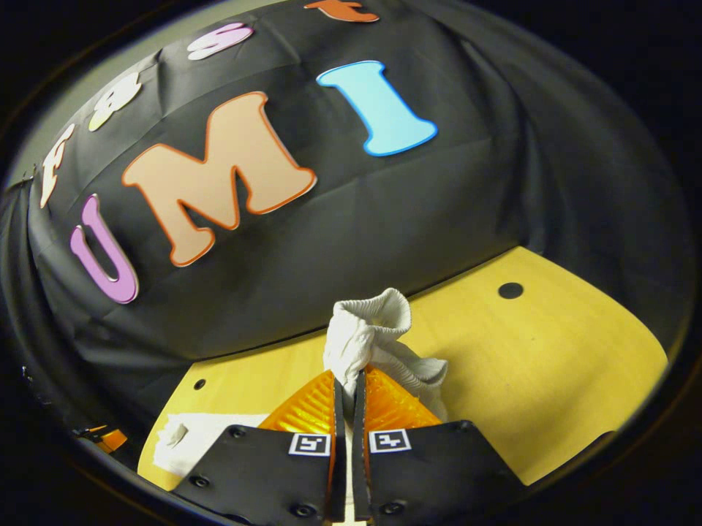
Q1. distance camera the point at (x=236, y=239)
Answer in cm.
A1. It's about 33.8 cm away.

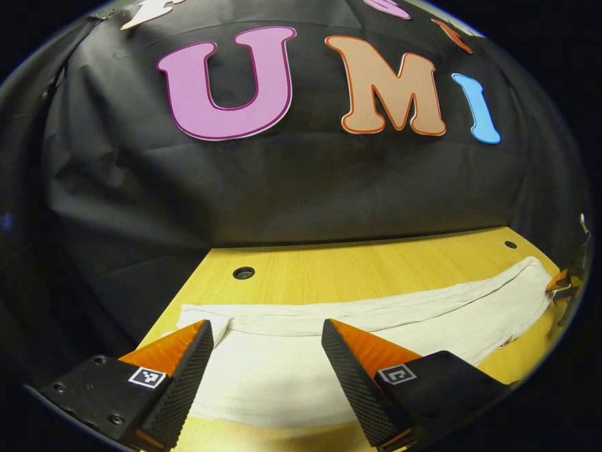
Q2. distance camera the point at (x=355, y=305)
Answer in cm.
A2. It's about 32.9 cm away.

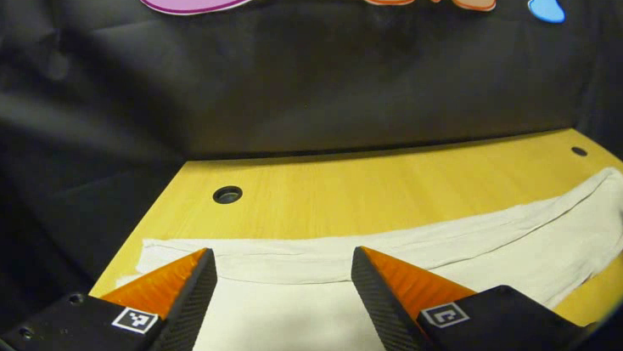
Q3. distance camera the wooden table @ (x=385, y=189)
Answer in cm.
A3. It's about 40.9 cm away.

